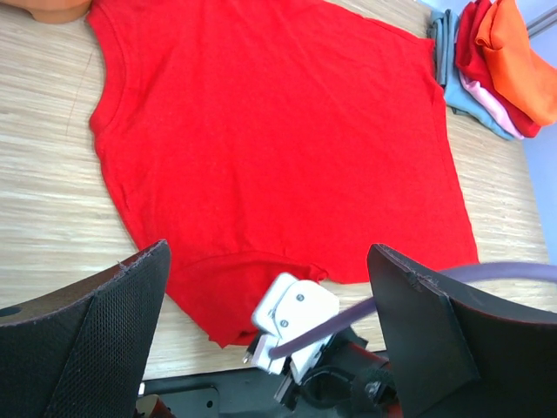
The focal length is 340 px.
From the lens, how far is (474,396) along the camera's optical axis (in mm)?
76

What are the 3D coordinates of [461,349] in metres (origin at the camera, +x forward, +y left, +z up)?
(0.080, -0.043, -0.033)

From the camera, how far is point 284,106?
475 mm

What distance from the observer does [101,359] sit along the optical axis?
0.302 ft

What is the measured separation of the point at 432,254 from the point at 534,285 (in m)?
0.319

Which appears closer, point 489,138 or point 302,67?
point 302,67

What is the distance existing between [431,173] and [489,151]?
0.234 m

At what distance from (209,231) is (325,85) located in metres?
0.301

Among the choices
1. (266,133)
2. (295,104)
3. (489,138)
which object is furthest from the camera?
(489,138)

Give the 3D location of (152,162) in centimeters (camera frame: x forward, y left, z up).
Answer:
(36.1, 13.4, 5.1)

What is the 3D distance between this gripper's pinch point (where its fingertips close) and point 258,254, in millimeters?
254

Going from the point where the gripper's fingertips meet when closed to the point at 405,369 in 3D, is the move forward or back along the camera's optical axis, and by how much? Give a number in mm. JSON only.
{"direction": "back", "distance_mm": 36}

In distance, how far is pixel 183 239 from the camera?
361 mm

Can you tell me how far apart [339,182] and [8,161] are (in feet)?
1.248

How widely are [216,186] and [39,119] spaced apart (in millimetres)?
183

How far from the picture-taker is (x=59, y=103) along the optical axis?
1.105ft

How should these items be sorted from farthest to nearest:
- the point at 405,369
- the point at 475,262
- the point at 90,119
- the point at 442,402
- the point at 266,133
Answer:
1. the point at 475,262
2. the point at 266,133
3. the point at 90,119
4. the point at 405,369
5. the point at 442,402

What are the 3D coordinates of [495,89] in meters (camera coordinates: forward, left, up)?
(0.650, -0.416, 0.234)

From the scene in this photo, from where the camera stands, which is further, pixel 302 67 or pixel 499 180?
pixel 499 180

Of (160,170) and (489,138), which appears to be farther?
(489,138)

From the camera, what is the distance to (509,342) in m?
0.064

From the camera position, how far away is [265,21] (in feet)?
1.635

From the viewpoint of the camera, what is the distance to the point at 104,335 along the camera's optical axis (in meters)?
0.094

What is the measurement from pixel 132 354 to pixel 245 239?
0.285 metres

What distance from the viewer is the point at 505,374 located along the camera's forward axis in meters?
0.065

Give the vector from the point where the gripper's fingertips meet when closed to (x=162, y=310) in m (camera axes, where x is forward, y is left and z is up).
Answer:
(0.188, 0.113, -0.080)

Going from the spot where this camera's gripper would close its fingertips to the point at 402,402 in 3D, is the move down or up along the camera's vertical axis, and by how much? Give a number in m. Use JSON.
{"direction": "down", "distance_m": 0.047}
